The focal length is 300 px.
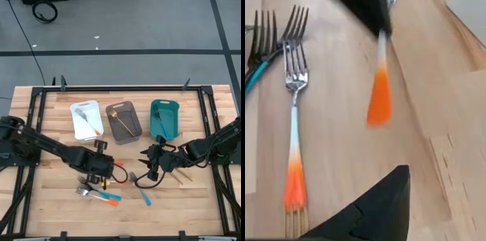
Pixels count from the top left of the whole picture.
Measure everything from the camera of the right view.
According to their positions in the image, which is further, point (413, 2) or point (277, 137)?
point (413, 2)

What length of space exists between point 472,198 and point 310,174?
0.129 m

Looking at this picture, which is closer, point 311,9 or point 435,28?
point 435,28

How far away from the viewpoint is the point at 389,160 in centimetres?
25.3

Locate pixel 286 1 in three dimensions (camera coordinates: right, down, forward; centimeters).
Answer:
(-9.3, -14.6, 39.9)

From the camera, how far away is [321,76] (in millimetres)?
317

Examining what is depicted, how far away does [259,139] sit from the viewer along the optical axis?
0.921 feet

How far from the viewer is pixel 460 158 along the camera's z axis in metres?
0.245

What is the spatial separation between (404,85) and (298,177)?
0.421 feet

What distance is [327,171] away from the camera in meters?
0.254

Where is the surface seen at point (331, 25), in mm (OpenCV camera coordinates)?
(-36, -108, 363)

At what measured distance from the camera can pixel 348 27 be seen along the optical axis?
359mm

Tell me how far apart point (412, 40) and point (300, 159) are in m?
0.175

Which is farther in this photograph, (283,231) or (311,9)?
(311,9)

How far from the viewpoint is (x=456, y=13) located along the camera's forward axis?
0.347 m

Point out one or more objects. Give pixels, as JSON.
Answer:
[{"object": "orange-handled utensil", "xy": [378, 94]}]

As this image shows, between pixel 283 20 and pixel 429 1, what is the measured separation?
17.5 centimetres

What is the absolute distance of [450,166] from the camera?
9.52 inches
